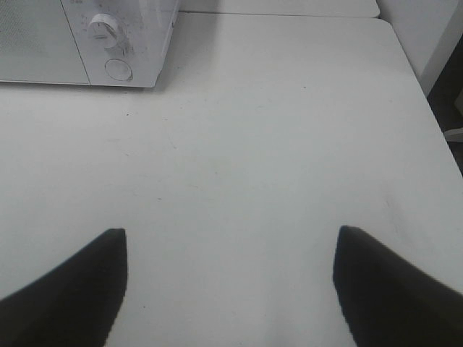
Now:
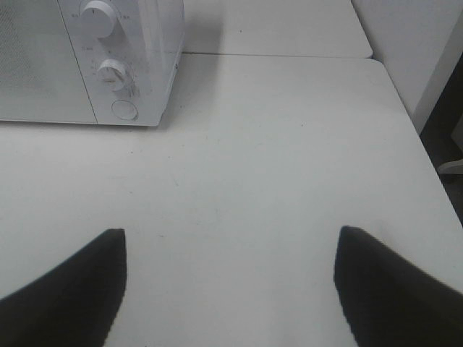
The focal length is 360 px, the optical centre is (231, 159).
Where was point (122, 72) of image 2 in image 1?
[114, 28]
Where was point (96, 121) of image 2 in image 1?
[89, 82]
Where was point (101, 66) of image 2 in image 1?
[92, 21]
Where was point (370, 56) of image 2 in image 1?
[378, 16]
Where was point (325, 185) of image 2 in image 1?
[327, 149]
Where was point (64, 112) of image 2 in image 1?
[55, 72]
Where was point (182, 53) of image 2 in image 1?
[179, 11]
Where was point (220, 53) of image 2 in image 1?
[220, 12]
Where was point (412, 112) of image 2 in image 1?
[420, 73]
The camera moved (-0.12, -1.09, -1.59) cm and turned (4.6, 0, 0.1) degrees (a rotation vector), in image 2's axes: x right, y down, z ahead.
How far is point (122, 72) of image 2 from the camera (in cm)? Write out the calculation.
In image 1: (114, 28)
Lens distortion: small
Without the rotation = (114, 28) rotated by (-4.6, 0, -0.1) degrees = (117, 60)
Shift in y = 60 - 72 = -12 px
Pixels from centre = 60 - 159 = -99 px
Depth = (focal length * move down - pixels from centre * move ahead) / shift = (360 * (-1.09) - (-99) * (-1.59)) / (-12) = (-392.4 - 157.41) / (-12) = -549.81 / (-12) = 45.8 cm
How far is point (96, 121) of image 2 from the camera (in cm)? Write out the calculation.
In image 1: (89, 82)
Lens distortion: small
Without the rotation = (89, 82) rotated by (-4.6, 0, -0.1) degrees = (91, 112)
Shift in y = 112 - 121 = -9 px, too small to triangulate
Depth: about 54.2 cm
